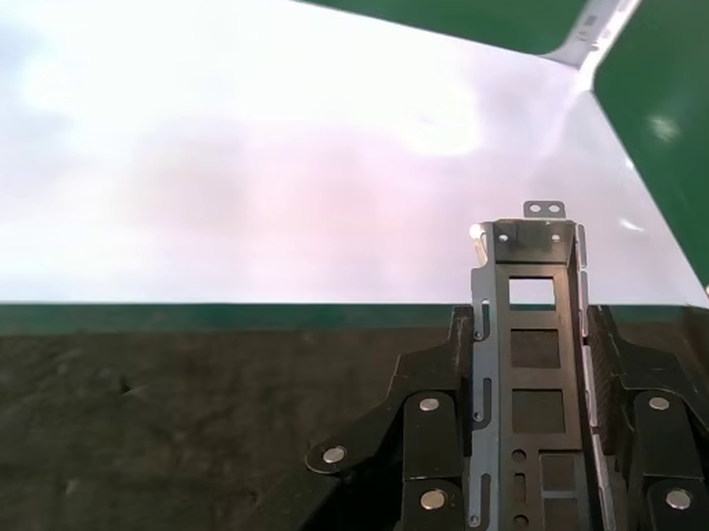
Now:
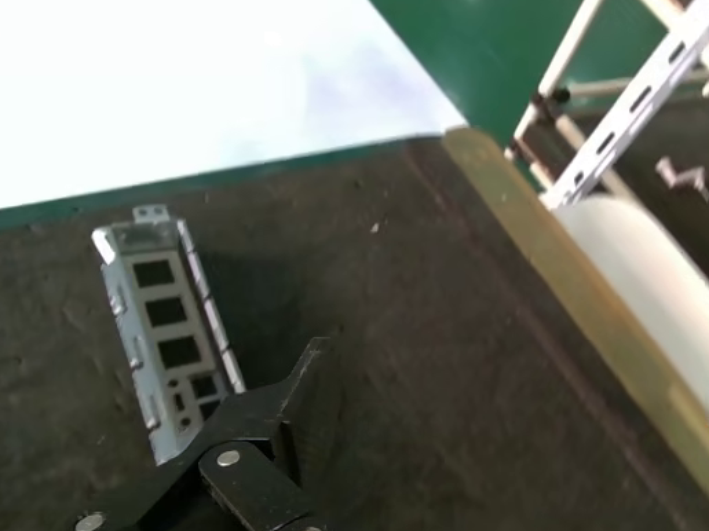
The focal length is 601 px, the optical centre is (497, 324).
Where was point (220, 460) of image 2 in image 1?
on the gripper
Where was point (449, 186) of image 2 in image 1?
out of view
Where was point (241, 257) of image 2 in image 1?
hidden
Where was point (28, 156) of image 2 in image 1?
[291, 232]
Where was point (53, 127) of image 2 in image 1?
[319, 209]
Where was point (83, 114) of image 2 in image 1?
[347, 203]
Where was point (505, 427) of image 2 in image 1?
out of view
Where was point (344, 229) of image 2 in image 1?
hidden
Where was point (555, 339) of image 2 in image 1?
out of view
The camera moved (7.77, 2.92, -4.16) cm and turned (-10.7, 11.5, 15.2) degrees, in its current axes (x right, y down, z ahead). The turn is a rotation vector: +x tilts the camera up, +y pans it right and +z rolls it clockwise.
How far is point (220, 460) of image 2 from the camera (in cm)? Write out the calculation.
In image 1: it moves with the camera, so can't triangulate
Depth by eye ≈ 10.4 cm
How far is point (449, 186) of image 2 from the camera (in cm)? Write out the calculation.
In image 1: out of view, so can't triangulate
Depth by eye ≈ 35.6 cm
